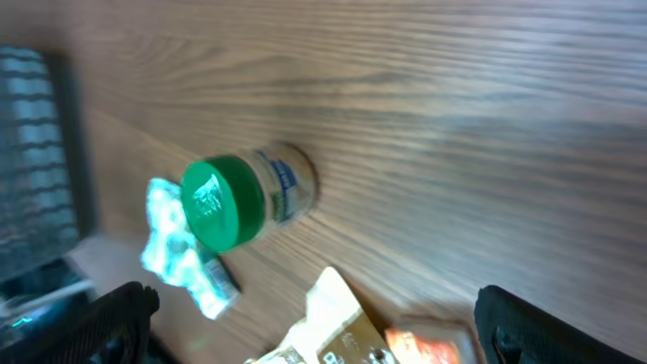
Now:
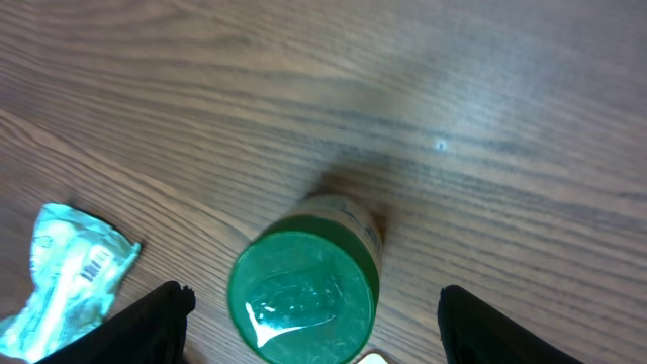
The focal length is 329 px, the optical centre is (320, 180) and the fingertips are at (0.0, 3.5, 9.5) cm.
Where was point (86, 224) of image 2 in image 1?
[171, 189]
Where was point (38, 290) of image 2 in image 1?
[153, 230]
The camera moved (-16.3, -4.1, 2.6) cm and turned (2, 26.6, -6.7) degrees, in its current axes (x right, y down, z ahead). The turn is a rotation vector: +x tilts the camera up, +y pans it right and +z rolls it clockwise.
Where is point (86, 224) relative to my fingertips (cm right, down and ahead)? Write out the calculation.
Same point in image 1: (171, 189)
Lens distortion: small
With the camera's turn undone = (171, 189) rotated by (-2, -26.6, 6.7) degrees = (-87, 170)
Shift in x = -87 - 86 = -173 px
Pixels from centre = -87 - 320 = -407 px
Depth = (focal length * move right - pixels from centre * move ahead) / shift = (329 * (-16.3) - (-407) * 2.6) / (-173) = (-5362.7 - (-1058.2)) / (-173) = -4304.5 / (-173) = 24.9 cm
Right of the camera ~ -17.9 cm
Down from the camera ~ 3.4 cm
Offset = (right, down, depth) - fingertips = (-17.9, 3.4, 24.9) - (0.0, 3.5, 9.5) = (-17.9, -0.1, 15.4) cm
Is that point where the fingertips would close? no
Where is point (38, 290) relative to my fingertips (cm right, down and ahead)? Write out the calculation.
Same point in image 1: (153, 230)
Lens distortion: small
With the camera's turn undone = (153, 230) rotated by (-2, -26.6, 6.7) degrees = (-137, 228)
Shift in x = -137 - 38 = -175 px
Pixels from centre = -137 - 320 = -457 px
Depth = (focal length * move right - pixels from centre * move ahead) / shift = (329 * (-16.3) - (-457) * 2.6) / (-175) = (-5362.7 - (-1188.2)) / (-175) = -4174.5 / (-175) = 23.9 cm
Right of the camera ~ -20.7 cm
Down from the camera ~ 8.1 cm
Offset = (right, down, depth) - fingertips = (-20.7, 8.1, 23.9) - (0.0, 3.5, 9.5) = (-20.7, 4.6, 14.4) cm
Is that point where the fingertips would close? no
